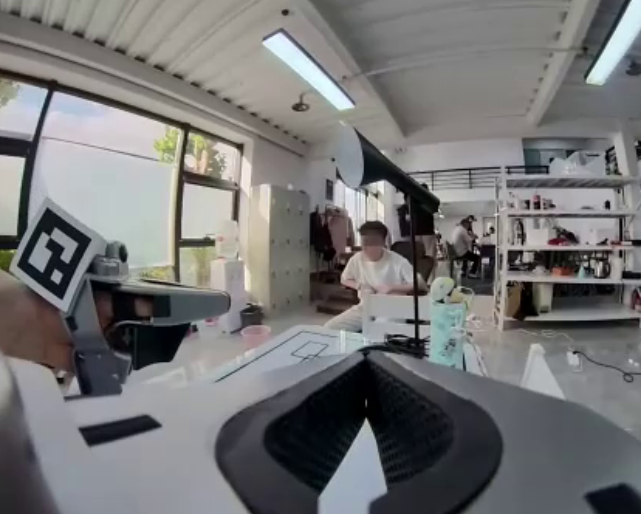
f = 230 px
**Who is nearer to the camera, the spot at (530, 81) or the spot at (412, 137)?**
The spot at (530, 81).

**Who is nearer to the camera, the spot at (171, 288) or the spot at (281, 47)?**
The spot at (171, 288).

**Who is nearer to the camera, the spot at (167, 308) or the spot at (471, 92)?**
The spot at (167, 308).

